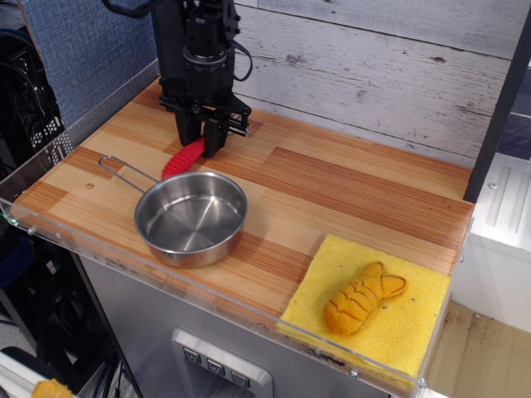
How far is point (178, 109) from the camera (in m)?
0.499
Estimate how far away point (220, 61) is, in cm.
45.6
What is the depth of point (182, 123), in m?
0.506
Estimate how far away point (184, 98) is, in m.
0.507
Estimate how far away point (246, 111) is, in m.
0.479
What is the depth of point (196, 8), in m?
0.453
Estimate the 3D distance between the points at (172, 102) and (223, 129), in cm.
6.2
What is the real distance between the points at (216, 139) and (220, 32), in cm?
10.4
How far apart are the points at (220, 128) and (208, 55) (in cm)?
7.2
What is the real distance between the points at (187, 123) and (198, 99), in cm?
3.4
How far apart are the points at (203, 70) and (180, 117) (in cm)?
6.0
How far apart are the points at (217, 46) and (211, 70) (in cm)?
2.3
